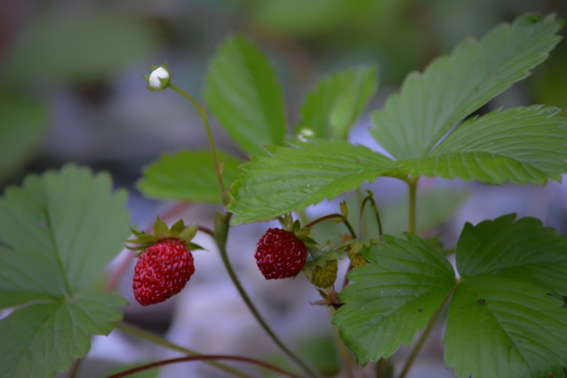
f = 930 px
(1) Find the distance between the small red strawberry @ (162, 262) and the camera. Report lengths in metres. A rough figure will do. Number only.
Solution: 0.19
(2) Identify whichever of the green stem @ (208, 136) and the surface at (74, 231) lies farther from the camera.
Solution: surface at (74, 231)
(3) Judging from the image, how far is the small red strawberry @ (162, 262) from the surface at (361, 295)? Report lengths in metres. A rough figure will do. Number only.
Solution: 0.04
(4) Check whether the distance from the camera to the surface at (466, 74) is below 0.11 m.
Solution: no
